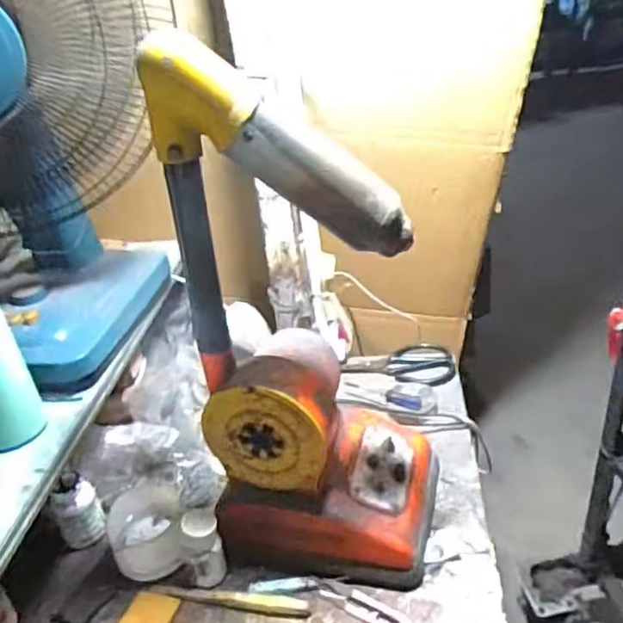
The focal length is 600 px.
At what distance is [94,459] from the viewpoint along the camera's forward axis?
2.409 feet

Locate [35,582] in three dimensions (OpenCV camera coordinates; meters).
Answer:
(-0.309, 0.304, 0.668)

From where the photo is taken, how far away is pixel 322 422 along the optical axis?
1.913 ft

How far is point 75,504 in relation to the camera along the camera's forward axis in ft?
2.246

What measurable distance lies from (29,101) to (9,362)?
0.256 metres

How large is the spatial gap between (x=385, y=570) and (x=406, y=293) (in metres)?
0.492

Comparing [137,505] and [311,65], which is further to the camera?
[311,65]

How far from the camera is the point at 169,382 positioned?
0.818m

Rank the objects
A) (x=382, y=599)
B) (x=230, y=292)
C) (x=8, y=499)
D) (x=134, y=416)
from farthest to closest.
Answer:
(x=230, y=292) → (x=134, y=416) → (x=382, y=599) → (x=8, y=499)

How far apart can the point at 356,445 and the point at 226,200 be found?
1.503 ft

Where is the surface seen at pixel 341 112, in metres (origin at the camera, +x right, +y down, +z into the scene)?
(0.042, -0.282, 0.845)

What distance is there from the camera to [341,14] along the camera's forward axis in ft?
2.572

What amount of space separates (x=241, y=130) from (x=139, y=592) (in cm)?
49.9

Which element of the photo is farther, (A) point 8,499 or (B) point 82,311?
(B) point 82,311

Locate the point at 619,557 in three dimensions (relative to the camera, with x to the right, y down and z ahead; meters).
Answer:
(0.447, 0.357, 0.867)

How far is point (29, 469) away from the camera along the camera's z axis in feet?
1.821

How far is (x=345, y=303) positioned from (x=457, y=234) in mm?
213

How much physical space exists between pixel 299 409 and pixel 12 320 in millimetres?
352

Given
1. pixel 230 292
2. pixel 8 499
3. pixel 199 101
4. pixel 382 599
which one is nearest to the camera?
pixel 199 101

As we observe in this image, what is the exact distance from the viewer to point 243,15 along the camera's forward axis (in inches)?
28.91

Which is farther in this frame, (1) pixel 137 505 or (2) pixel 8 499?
(1) pixel 137 505

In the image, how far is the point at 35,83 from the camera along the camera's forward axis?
580 mm

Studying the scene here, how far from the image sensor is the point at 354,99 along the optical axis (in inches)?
33.05
